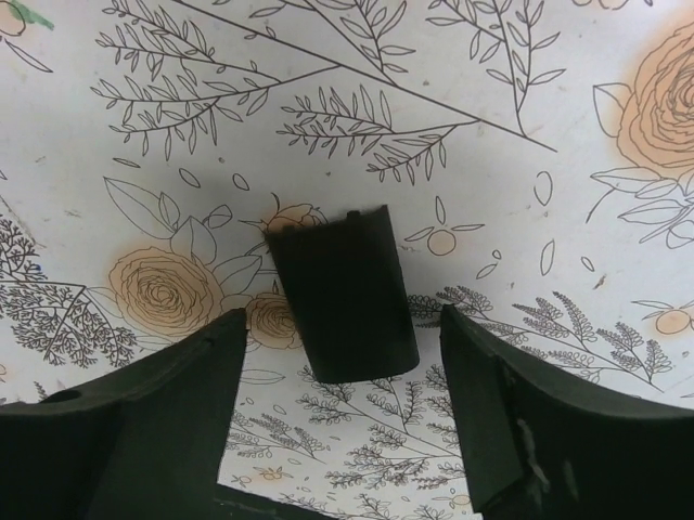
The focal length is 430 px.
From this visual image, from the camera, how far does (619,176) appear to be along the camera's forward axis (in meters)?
0.121

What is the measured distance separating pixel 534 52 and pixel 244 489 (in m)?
0.223

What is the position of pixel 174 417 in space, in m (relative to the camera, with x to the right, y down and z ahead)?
(-0.036, 0.032, 0.087)

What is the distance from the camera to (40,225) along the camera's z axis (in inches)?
5.46

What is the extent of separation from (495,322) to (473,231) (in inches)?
1.51

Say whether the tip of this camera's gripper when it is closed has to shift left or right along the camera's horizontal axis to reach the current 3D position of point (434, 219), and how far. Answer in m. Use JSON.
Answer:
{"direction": "right", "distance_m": 0.028}

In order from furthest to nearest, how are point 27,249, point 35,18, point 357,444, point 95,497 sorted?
point 357,444, point 27,249, point 35,18, point 95,497

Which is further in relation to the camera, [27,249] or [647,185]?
[27,249]

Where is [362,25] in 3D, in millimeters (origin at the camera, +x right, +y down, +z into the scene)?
(4, -59, 104)

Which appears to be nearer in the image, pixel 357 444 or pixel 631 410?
pixel 631 410

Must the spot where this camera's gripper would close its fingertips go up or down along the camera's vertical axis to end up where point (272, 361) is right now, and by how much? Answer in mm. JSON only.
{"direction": "down", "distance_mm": 19}

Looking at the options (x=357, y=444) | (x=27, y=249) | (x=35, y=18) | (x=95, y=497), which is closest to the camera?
(x=95, y=497)

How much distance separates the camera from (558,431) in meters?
0.067

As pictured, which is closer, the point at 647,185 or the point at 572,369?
the point at 647,185

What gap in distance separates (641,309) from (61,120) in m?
0.193

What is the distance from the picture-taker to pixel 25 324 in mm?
162

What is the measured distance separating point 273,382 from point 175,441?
0.085 metres

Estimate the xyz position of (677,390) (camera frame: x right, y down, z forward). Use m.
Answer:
(0.129, 0.049, 0.165)

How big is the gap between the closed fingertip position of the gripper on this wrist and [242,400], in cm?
6.5

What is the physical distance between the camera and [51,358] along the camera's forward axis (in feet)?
0.562

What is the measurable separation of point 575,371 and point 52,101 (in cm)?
19.5

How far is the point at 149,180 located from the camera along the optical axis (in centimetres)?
12.9

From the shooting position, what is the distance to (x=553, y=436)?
0.228 ft

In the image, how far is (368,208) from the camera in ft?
0.427

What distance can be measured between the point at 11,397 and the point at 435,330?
0.185 metres

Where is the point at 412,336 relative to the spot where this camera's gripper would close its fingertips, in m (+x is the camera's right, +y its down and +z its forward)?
(0.025, 0.007, 0.004)

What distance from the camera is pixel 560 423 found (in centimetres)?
6.7
